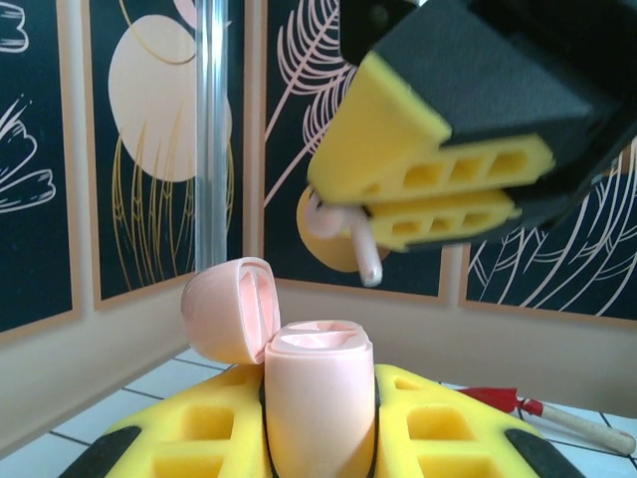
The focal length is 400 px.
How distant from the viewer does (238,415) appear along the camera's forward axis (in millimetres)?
70

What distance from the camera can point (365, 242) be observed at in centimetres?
11.4

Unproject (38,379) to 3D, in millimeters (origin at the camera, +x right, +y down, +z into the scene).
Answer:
(-322, 160, 450)

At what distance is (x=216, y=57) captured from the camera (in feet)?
2.236

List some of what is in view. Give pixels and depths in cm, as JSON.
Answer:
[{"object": "pale pink earbud", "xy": [364, 257], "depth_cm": 11.2}, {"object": "pale pink charging case", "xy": [318, 398], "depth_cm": 6.5}]

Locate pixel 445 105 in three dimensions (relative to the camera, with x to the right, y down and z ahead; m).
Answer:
(0.031, -0.033, 0.096)

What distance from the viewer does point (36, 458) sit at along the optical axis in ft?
1.266

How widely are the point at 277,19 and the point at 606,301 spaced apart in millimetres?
665

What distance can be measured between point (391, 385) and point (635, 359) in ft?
2.098

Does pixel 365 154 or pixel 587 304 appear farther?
pixel 587 304

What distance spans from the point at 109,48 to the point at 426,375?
659 millimetres

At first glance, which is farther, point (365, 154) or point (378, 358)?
point (378, 358)

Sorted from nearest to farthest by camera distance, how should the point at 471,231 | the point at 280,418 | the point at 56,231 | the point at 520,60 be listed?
the point at 280,418 → the point at 520,60 → the point at 471,231 → the point at 56,231

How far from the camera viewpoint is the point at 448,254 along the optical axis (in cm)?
61.2

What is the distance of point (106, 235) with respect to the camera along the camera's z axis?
52.9cm

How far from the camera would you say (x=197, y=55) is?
67.6 centimetres

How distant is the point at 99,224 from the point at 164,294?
0.176 meters

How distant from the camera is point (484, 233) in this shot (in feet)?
0.463
